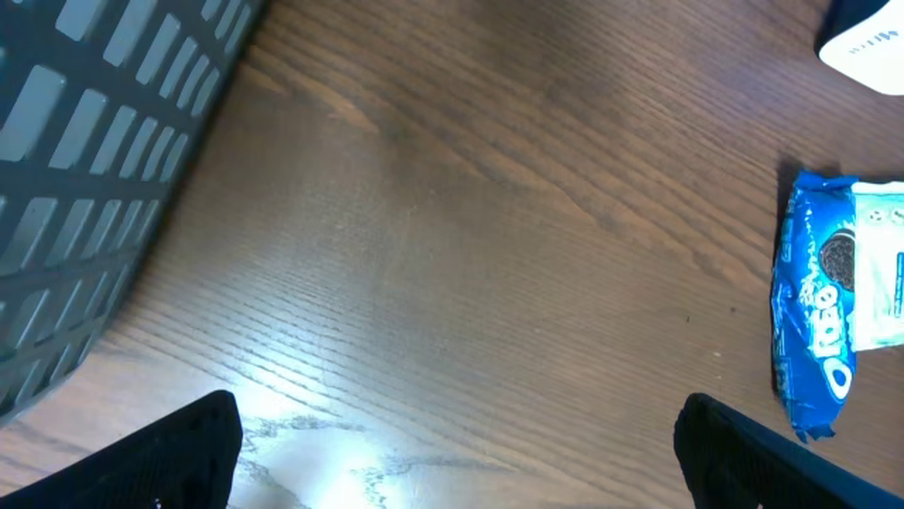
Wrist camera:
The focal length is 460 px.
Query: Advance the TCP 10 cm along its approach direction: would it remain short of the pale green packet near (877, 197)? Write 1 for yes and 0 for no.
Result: 1
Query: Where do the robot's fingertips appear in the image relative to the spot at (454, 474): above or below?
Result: In the image, the robot's fingertips are above the spot at (454, 474).
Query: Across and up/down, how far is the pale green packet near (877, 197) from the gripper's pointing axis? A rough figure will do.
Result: The gripper should go 32 cm to the right and 4 cm down.
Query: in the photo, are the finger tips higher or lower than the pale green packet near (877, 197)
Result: In the photo, the finger tips appear lower than the pale green packet near (877, 197).
